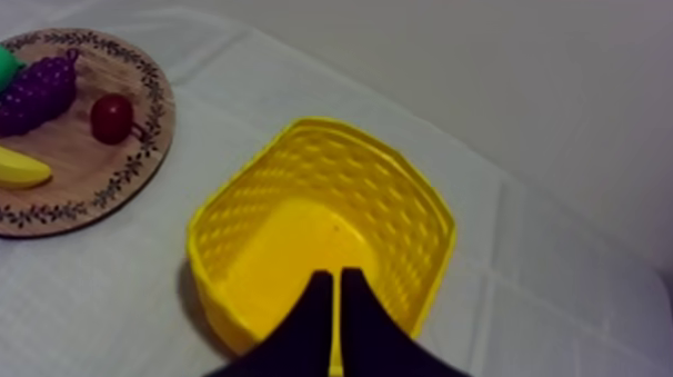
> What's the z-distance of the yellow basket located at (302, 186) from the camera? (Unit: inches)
17.7 inches
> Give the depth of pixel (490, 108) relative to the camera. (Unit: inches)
24.0 inches
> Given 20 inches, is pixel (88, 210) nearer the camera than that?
yes
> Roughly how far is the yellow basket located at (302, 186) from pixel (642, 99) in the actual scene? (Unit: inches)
20.4 inches
